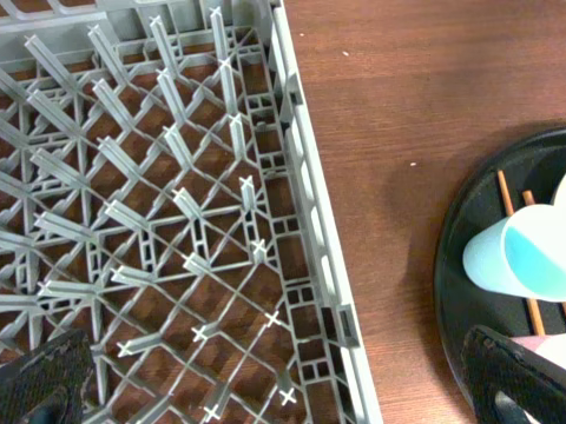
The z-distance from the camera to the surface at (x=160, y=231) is 37.0 centimetres.
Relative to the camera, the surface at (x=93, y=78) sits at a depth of 40.5 centimetres.
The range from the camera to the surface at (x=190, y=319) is 35.4 centimetres.
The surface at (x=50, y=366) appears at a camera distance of 7.9 centimetres.
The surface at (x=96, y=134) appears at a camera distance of 39.5 centimetres.
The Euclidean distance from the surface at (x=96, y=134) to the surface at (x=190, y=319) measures 21.5 centimetres.
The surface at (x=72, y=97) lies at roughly 39.6 centimetres from the camera.
